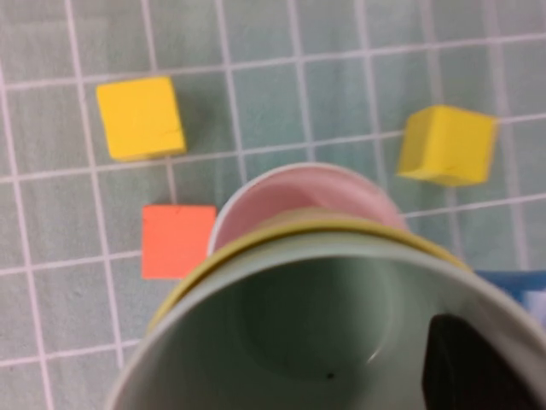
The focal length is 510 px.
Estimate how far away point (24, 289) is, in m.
0.278
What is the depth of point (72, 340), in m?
0.280
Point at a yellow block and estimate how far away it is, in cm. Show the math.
Location: (139, 111)
Opposite edges: (134, 80), (147, 157)
Size in pixels = sqrt((147 - 134)^2 + (157 - 80)^2) = 78 px
Physical size ≈ 3.6 cm
Distance from the camera = focal length * physical size / size in pixels = 510 * 3.6 / 78 = 23.5 cm
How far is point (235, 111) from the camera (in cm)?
29.3
